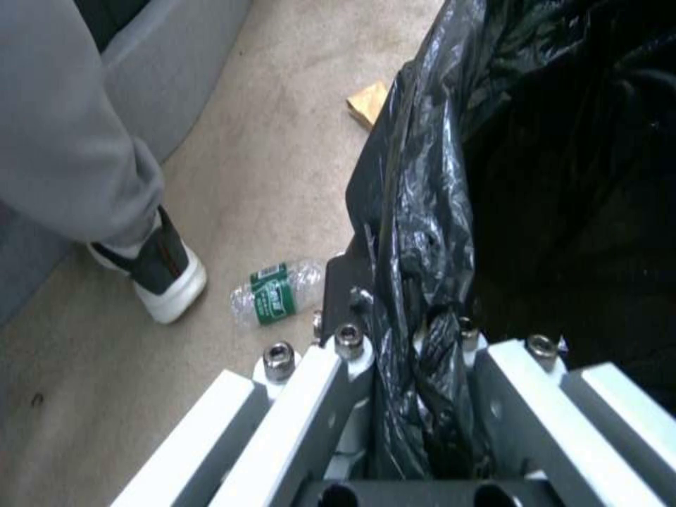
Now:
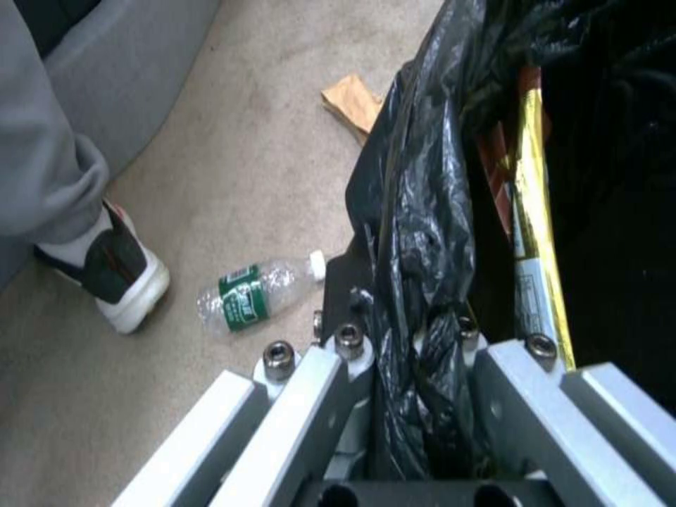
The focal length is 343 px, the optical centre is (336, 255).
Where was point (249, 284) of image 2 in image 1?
[279, 281]
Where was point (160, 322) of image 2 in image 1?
[192, 313]
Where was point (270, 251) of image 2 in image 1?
[297, 251]
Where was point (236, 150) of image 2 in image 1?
[264, 152]
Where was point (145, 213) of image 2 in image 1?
[178, 209]
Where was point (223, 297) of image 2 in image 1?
[255, 292]
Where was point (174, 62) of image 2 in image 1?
[206, 66]
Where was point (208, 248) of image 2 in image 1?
[237, 246]
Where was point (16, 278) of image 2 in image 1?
[59, 266]
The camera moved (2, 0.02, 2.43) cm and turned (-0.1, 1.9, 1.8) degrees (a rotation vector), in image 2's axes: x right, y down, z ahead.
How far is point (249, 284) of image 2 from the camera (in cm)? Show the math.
Same point in image 1: (279, 281)
Lens distortion: small
Without the rotation = (279, 281) rotated by (0.1, -1.9, -1.8) degrees = (268, 283)
Shift in x = 268 - 249 = 19 px
Pixels from centre = 268 - 336 = -68 px
Depth = (focal length · move right - pixels from centre · move ahead) / shift = (343 · 2 - (-68) · 2.43) / 19 = (686 - (-165.24)) / 19 = 851.24 / 19 = 44.8 cm
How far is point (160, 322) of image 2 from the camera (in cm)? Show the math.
Same point in image 1: (192, 313)
Lens distortion: small, but non-square pixels can throw off triangulation
Depth by eye ≈ 50.6 cm
